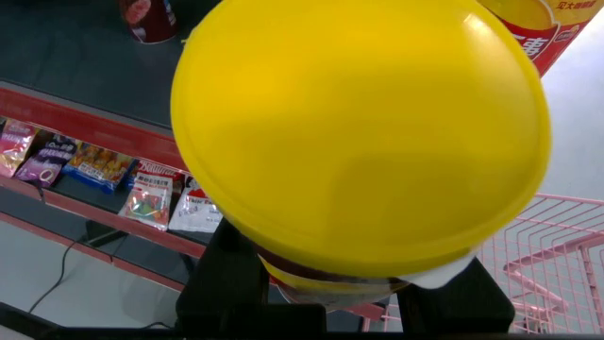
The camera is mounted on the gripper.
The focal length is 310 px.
Find the depth of the surface at <106, 82>. [mm]
372 mm
What depth does the camera see the surface at <133, 215> at in mm?
716 mm
Along the viewing direction, how far away is the surface at <211, 215> in mm?
693 mm
In this picture, how far from the camera is the surface at <91, 287> in mm?
1139 mm
How far is the surface at <90, 258> from me, looking through this camera in mm?
1182 mm
Is the surface at <196, 221> out past 440 mm from the camera? Return a boolean.
True
Is the surface at <21, 288> more distant from the camera than 500 mm? Return a boolean.
True
What is the distance between the surface at <91, 287> and the surface at <106, 82>, measured point to point in mm?
1069 mm
